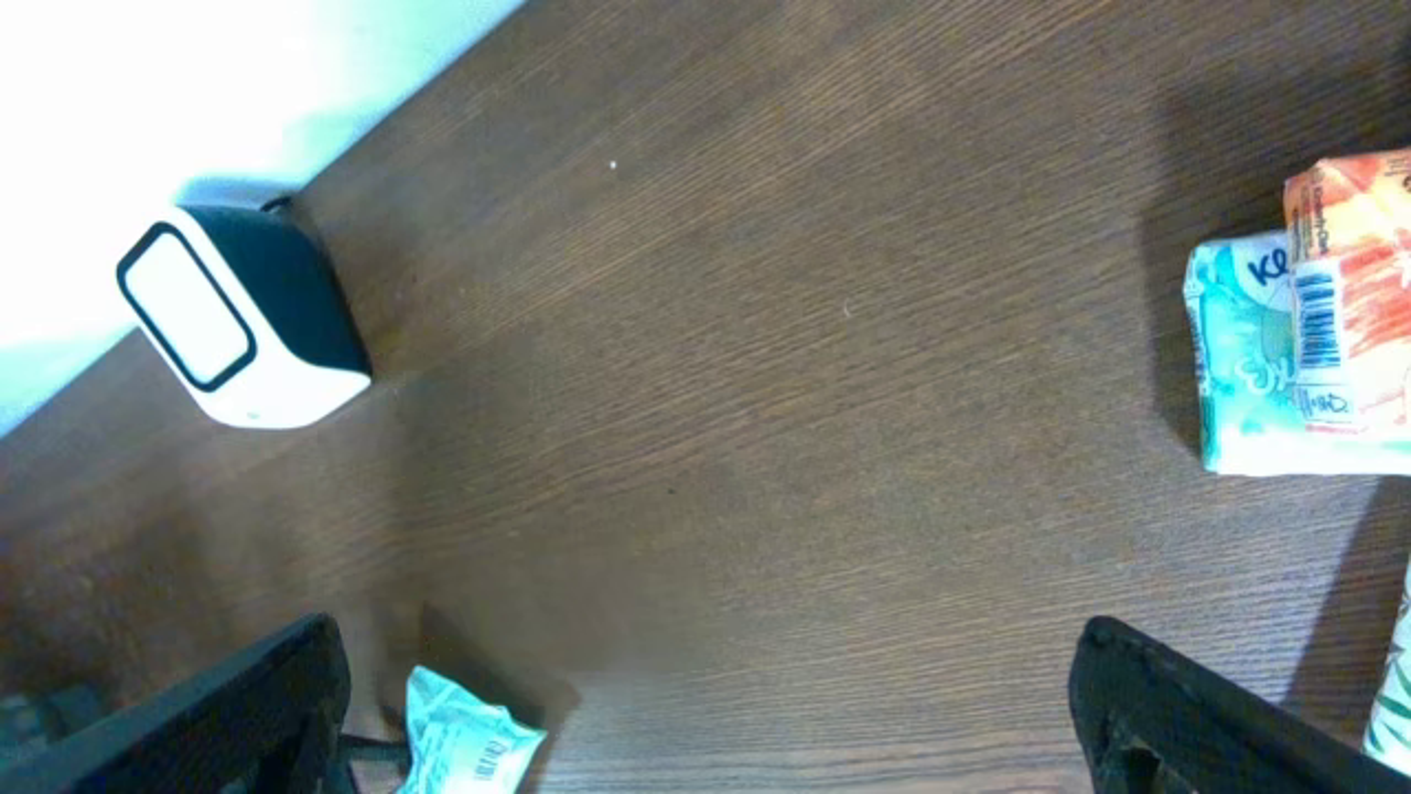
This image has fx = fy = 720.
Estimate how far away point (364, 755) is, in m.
0.432
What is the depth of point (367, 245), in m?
0.438
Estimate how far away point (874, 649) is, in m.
0.310
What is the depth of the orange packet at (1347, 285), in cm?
19.1
